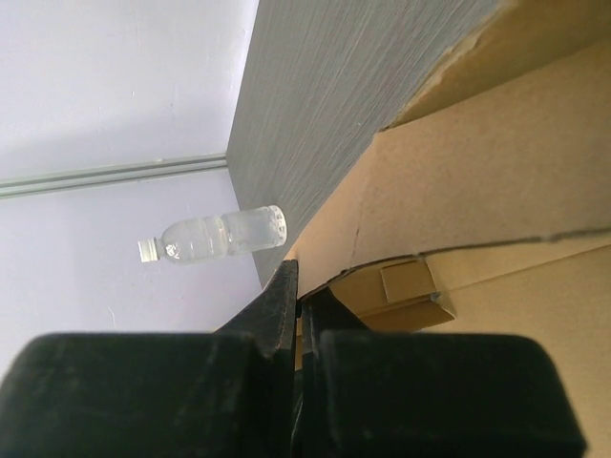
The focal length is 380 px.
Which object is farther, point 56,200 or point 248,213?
point 56,200

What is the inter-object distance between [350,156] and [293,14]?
0.605ft

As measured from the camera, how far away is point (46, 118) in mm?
625

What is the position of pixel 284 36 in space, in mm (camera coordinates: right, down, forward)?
(-26, -227, 439)

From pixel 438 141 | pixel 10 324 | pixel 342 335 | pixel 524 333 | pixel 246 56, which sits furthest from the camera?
pixel 10 324

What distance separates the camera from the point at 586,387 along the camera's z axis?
0.608 feet

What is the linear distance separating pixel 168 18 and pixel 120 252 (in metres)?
0.480

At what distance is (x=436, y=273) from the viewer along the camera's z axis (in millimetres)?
267

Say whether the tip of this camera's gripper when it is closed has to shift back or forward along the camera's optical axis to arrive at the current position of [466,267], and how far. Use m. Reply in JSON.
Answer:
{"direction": "forward", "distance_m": 0.094}

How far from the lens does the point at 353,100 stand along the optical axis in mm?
335

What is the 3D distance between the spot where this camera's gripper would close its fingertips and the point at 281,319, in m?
0.060

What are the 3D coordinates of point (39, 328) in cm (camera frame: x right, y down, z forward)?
(-50.4, 18.9, 69.7)

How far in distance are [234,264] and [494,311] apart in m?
0.684

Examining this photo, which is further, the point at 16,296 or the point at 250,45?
the point at 16,296

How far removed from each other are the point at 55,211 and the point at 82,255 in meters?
0.111

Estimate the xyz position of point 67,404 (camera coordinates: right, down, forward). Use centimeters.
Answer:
(-2.0, 1.5, 3.1)

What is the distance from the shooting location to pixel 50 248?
2.449 ft

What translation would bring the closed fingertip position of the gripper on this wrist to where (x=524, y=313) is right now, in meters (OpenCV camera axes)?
(0.126, 0.030, 0.061)

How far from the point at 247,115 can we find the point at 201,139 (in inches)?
8.99

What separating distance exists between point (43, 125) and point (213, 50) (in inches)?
12.83

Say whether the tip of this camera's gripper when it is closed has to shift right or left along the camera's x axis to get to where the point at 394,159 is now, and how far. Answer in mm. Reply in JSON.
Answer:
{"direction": "right", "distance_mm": 22}

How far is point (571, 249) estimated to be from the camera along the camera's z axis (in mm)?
183

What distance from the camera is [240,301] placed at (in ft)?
2.718

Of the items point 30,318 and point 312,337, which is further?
point 30,318

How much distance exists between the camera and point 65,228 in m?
0.768

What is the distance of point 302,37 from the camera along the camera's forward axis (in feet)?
1.318

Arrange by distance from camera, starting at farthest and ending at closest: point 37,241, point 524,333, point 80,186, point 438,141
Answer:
point 80,186, point 37,241, point 524,333, point 438,141
